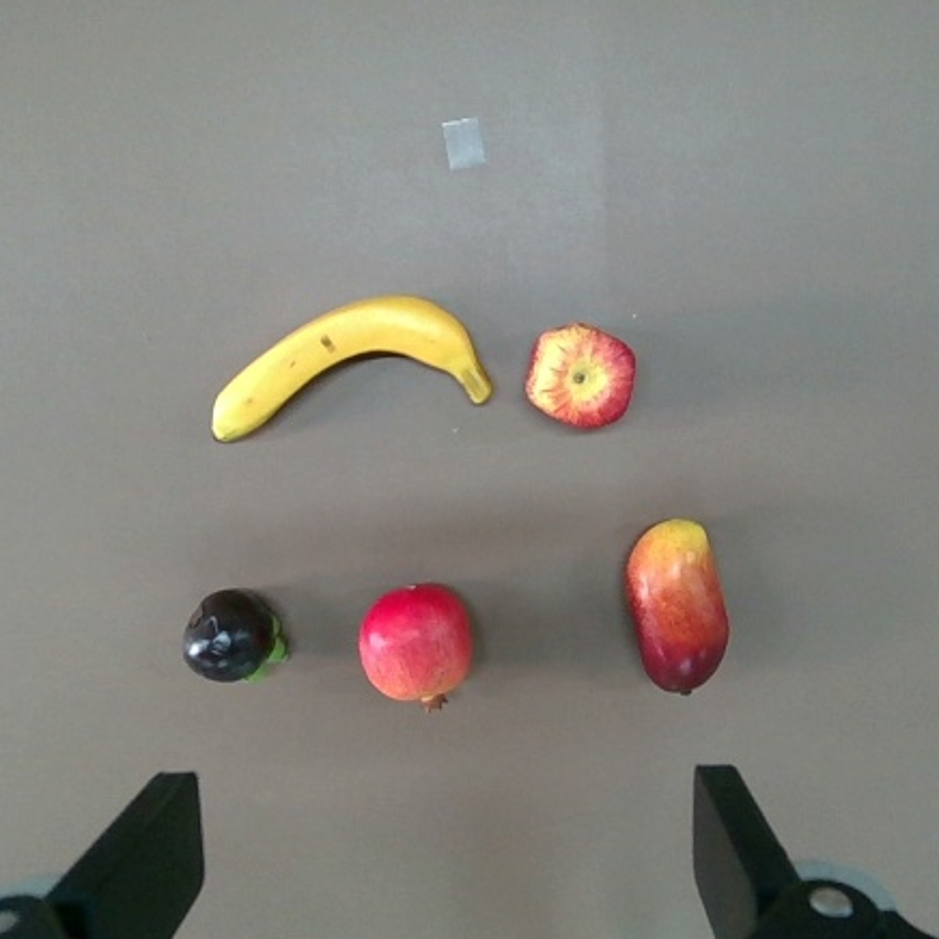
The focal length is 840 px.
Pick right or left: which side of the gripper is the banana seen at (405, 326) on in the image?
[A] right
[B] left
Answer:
[B]
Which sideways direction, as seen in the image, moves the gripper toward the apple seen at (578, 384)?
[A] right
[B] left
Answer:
[A]
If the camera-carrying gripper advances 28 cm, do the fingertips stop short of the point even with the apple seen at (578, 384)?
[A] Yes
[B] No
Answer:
[A]
